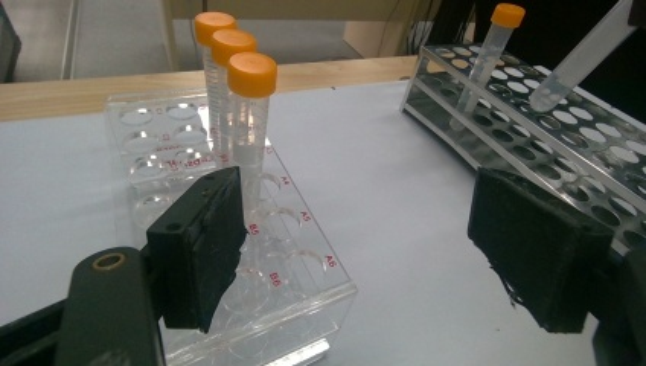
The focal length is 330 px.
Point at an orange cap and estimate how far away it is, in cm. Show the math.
Pixel: (252, 69)
Endpoints: (229, 74), (276, 74)
Size in pixels = 276 - 229 = 47 px
Actual size: about 1.9 cm
Distance = focal length * actual size / size in pixels = 330 * 1.9 / 47 = 13.3 cm
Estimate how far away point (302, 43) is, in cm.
212.1
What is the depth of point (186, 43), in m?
1.68
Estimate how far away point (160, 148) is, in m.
0.17
